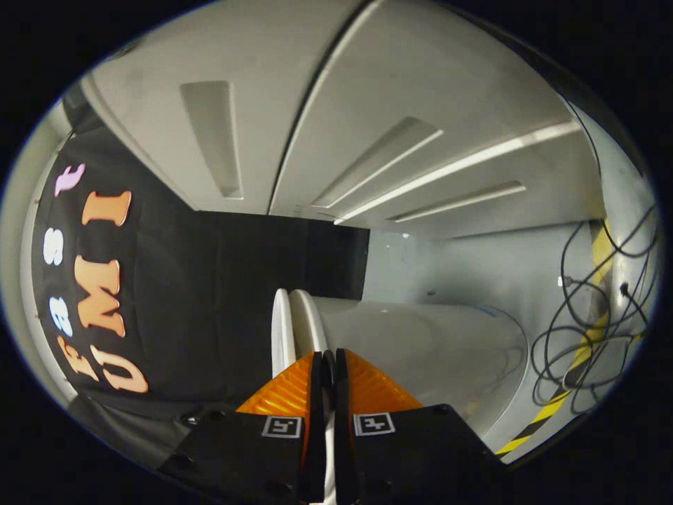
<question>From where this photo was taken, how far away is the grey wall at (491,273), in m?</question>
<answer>~0.429m.</answer>
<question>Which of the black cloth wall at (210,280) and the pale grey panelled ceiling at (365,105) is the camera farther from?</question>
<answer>The black cloth wall.</answer>
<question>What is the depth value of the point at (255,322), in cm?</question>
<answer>~106.5cm.</answer>
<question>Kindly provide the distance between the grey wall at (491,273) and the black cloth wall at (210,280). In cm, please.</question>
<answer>~108.3cm.</answer>
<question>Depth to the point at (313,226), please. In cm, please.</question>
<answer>~123.4cm.</answer>
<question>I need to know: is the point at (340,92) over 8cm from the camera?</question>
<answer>Yes.</answer>
